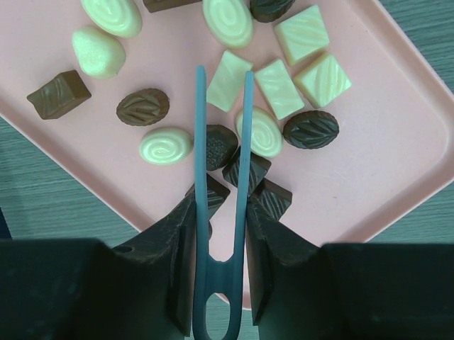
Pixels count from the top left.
For my depth test, please say which of the pink tray near column 390, row 159 and the cream-white chocolate cube near column 322, row 81 is the farther object. Use a full sentence.
Answer: Between the pink tray near column 390, row 159 and the cream-white chocolate cube near column 322, row 81, the greater distance from the camera belongs to the pink tray.
Along whichever side is longest, how long is the brown chocolate near column 65, row 92? Roughly is fine. Use a full sentence.
Answer: The true length of the brown chocolate near column 65, row 92, not its pixel size, is 37 millimetres.
The brown chocolate near column 65, row 92 — depth? Roughly is fine. Use a full sentence.
Answer: Relative to the camera, the brown chocolate near column 65, row 92 sits at a depth of 181 millimetres.
